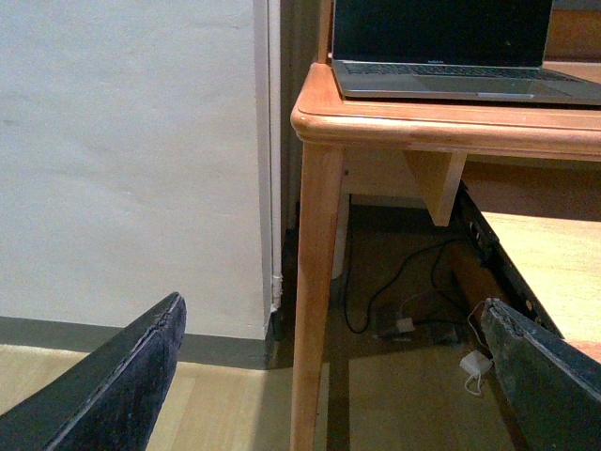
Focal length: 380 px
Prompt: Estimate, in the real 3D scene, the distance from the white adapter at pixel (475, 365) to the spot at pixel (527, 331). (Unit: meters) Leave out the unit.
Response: 1.055

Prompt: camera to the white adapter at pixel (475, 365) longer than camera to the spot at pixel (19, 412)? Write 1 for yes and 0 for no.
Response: 1

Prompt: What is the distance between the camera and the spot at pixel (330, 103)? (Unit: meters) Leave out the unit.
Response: 0.351

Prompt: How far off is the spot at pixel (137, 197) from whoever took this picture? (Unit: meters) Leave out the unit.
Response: 0.733

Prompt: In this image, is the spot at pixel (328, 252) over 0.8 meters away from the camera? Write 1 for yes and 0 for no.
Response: 0

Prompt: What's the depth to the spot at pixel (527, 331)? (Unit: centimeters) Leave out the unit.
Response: 8.4

